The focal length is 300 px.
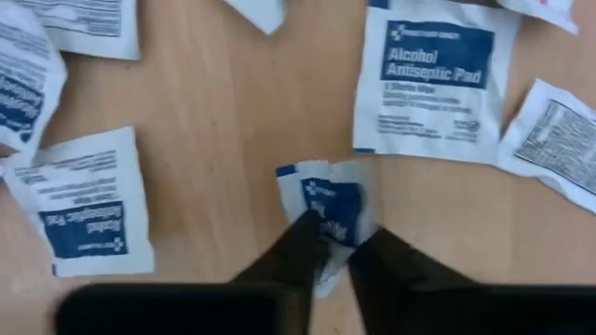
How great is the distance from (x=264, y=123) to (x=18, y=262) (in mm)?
94

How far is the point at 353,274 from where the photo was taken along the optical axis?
0.090 metres

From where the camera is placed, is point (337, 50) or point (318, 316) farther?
point (318, 316)

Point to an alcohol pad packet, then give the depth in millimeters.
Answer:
[438,79], 88 millimeters

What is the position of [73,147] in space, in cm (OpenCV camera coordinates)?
(-6.7, -0.7, 8.9)

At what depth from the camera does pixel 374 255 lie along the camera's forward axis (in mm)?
71

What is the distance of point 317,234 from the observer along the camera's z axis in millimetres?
83

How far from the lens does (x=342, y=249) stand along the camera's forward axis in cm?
9.4

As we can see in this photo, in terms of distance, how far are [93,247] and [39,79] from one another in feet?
0.170

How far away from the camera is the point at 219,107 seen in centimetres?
8.9

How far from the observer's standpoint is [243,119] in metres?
0.090

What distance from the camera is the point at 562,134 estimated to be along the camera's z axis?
0.310ft

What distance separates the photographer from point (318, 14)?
0.275 ft

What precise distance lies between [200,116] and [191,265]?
0.165ft

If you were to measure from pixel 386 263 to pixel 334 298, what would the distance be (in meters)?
0.049

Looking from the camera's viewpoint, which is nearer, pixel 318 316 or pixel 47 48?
pixel 47 48

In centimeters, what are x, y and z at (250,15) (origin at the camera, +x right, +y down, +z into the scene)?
(-1.3, -4.3, 8.2)
